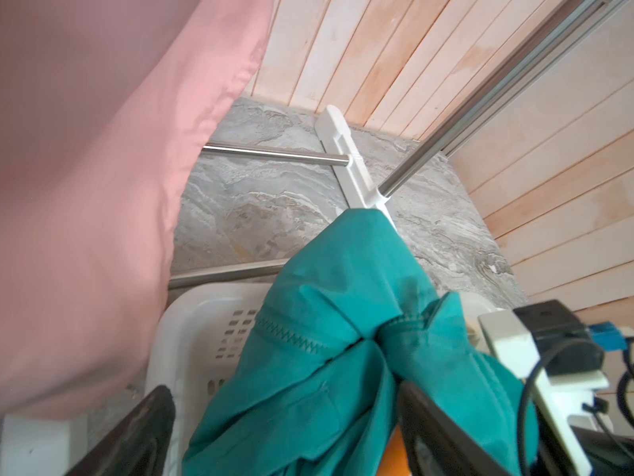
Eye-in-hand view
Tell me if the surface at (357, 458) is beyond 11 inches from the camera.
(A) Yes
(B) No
B
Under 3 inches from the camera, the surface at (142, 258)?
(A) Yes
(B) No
B
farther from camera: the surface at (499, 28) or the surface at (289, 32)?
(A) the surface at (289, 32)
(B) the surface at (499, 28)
B
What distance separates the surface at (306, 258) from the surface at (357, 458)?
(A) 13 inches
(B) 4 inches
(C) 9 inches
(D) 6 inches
B
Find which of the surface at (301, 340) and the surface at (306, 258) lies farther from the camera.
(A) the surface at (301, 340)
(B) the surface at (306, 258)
B
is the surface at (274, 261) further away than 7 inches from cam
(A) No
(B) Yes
B
